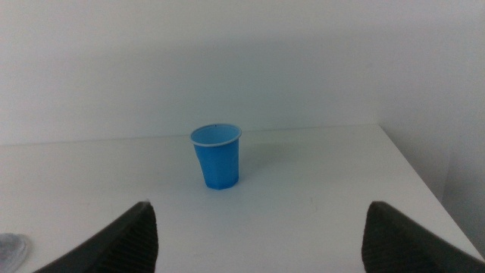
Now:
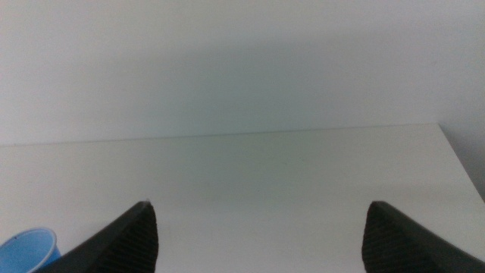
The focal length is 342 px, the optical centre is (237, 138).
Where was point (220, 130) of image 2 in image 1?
[171, 133]
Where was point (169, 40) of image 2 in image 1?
[123, 38]
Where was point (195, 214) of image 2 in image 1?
[137, 197]
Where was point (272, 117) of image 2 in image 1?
[222, 119]
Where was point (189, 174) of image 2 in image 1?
[136, 168]
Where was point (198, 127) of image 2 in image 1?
[149, 129]
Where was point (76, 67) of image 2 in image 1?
[28, 63]
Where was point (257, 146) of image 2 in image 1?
hidden
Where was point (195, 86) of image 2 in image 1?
[147, 85]
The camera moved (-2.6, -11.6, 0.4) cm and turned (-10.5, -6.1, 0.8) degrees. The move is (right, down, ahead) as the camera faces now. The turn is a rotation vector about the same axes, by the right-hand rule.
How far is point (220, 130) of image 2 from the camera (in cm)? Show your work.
Match in image 1: (171, 133)
Lens distortion: small
Without the rotation = (171, 133) rotated by (10.5, 6.1, -0.8) degrees = (207, 71)
Disparity in y = 71 - 130 = -59 px
Pixels from centre = 71 - 138 = -67 px
Depth = (focal length · move down - pixels from centre · move ahead) / disparity = (342 · (-11.6) - (-67) · 0.4) / (-59) = (-3967.2 - (-26.8)) / (-59) = -3940.4 / (-59) = 66.8 cm
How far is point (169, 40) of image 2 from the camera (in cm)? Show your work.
Match in image 1: (123, 38)
Lens distortion: small
Without the rotation = (123, 38) rotated by (10.5, 6.1, -0.8) degrees = (154, -29)
Disparity in y = -29 - 40 = -69 px
Pixels from centre = -29 - 138 = -167 px
Depth = (focal length · move down - pixels from centre · move ahead) / disparity = (342 · (-11.6) - (-167) · 0.4) / (-69) = (-3967.2 - (-66.8)) / (-69) = -3900.4 / (-69) = 56.5 cm
